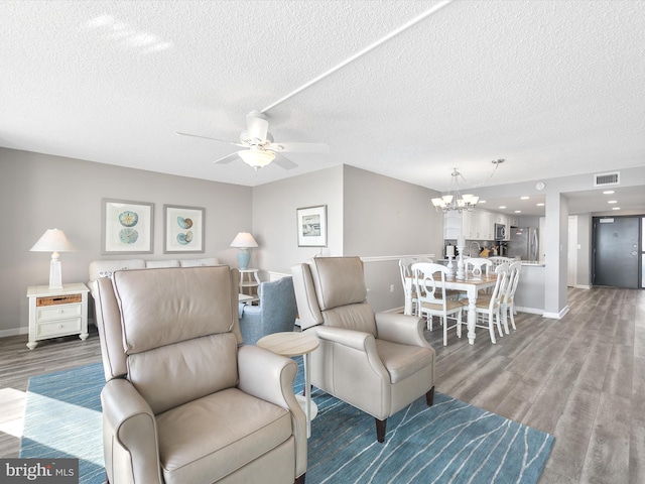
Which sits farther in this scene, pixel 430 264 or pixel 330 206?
pixel 330 206

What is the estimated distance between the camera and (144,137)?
11.1 feet

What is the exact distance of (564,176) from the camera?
4953 mm

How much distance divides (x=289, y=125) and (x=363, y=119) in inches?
28.1

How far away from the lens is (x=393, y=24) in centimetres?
161

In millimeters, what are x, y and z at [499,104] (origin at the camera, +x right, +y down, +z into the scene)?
(1456, -1132, 2486)

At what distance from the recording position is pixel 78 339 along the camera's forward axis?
3.91 metres

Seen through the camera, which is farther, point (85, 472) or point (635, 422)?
point (635, 422)

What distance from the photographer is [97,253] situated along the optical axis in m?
4.49

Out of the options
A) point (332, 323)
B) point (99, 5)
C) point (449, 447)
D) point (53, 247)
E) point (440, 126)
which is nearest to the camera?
point (99, 5)

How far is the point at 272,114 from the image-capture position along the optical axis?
8.84 ft

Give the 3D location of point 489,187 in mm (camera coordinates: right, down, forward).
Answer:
(3208, -1056, 5809)

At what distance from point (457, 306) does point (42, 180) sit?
5.78 meters

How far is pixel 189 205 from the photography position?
538cm

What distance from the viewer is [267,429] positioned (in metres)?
1.34

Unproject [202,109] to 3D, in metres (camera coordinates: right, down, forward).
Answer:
(-1.05, -1.15, 2.63)

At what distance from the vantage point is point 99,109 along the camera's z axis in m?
2.65

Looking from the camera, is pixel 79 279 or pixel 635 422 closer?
pixel 635 422

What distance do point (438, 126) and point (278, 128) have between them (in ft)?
5.20

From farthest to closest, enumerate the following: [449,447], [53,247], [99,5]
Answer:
[53,247] > [449,447] > [99,5]

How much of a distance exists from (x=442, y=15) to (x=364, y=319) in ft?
7.03

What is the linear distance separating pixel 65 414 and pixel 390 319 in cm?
255

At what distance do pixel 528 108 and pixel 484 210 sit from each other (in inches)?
216
